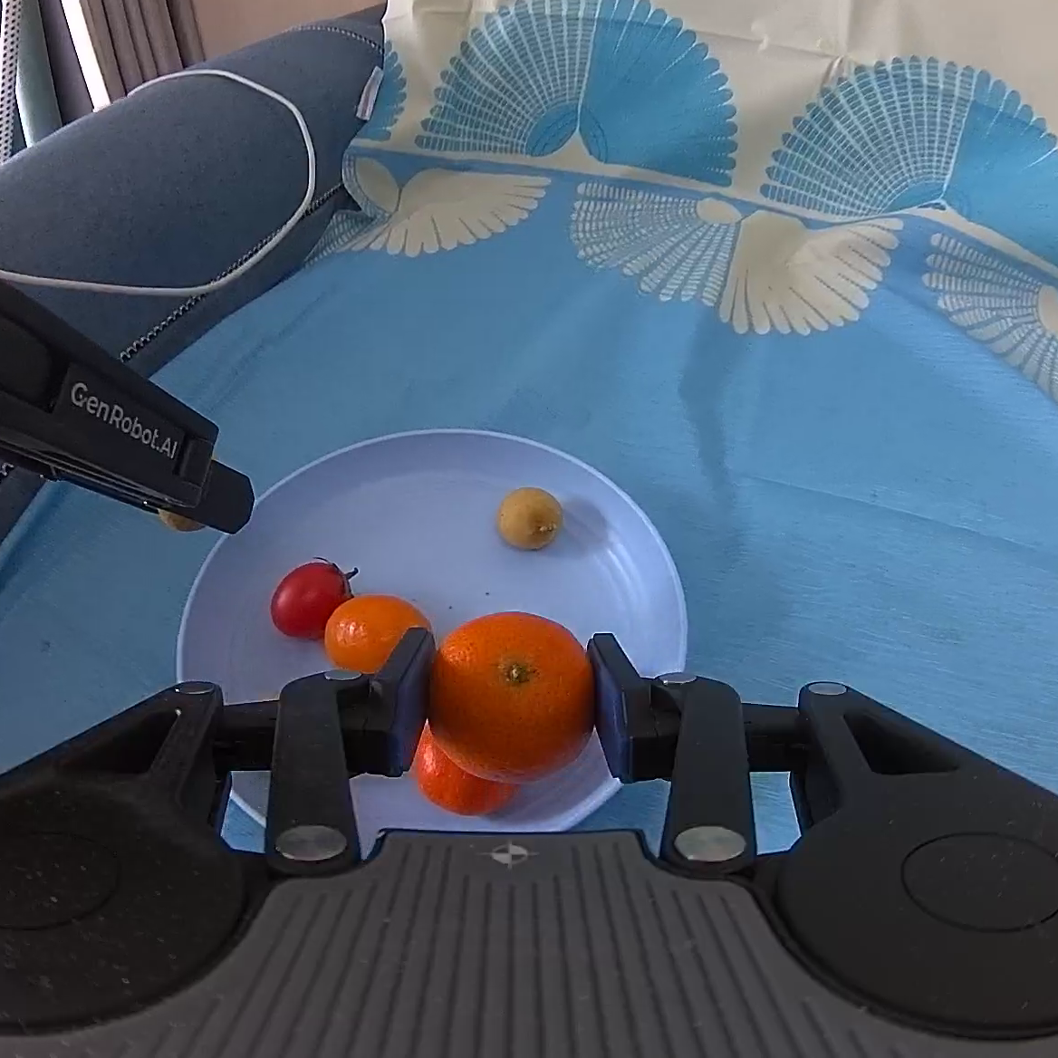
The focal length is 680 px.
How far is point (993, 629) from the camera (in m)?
0.238
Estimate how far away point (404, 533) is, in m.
0.291
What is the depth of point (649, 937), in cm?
4.5
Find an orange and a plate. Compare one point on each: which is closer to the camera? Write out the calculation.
Orange: pixel (511, 683), depth ≈ 11.6 cm
Plate: pixel (400, 507), depth ≈ 29.8 cm
Depths: 11.6 < 29.8
Closer: orange
